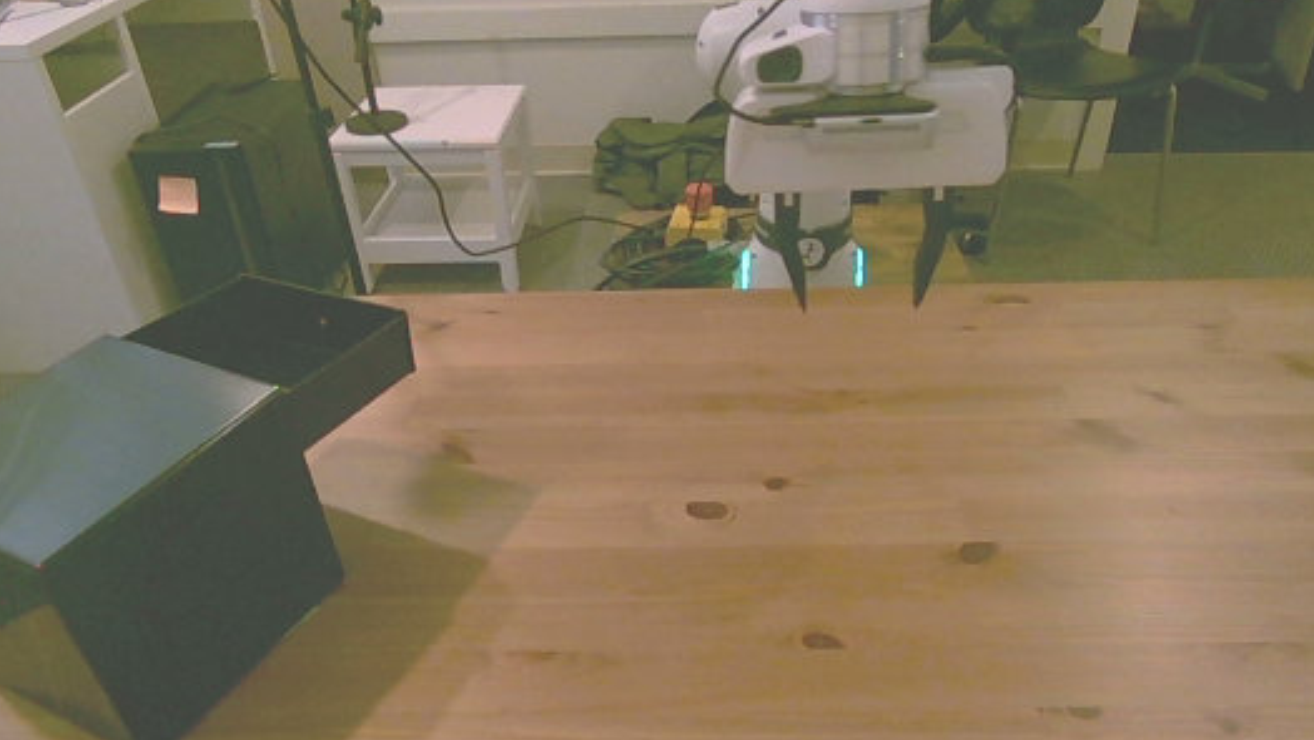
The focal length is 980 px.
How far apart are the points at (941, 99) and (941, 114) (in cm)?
1.1
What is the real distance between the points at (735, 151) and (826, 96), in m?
0.072
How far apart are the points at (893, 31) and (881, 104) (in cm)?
5.0
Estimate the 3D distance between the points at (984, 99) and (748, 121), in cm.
16.0
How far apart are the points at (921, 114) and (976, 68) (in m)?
0.047
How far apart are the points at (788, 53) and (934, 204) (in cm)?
15.6
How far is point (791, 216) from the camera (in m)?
0.723
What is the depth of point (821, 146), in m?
0.690
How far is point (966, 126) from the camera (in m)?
0.675
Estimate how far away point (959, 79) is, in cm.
66.1
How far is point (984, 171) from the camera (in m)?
0.684
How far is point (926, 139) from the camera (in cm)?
67.9
